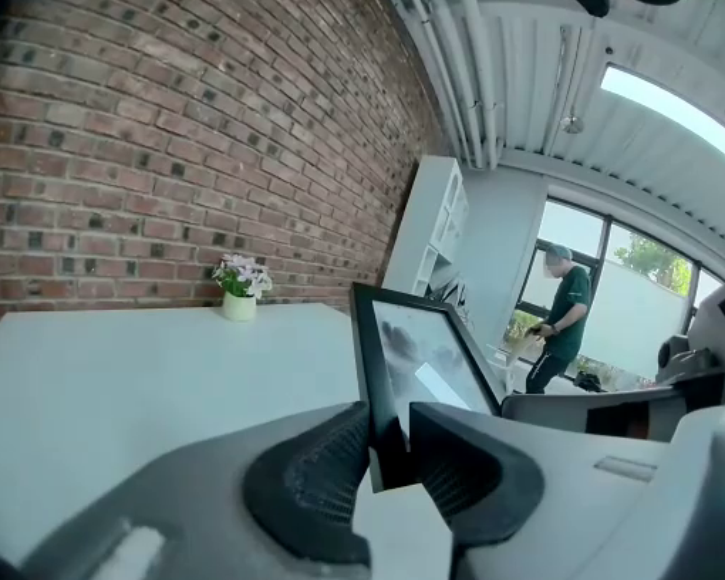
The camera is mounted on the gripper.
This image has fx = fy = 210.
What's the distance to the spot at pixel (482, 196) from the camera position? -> 214.9 cm.
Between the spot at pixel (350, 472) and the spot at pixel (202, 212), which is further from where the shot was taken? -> The spot at pixel (202, 212).
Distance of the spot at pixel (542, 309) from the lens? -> 208.6 cm.
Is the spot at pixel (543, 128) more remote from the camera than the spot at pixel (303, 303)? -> Yes.
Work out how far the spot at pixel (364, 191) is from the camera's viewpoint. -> 113.6 cm.
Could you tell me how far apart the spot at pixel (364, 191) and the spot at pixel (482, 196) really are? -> 178.1 cm.
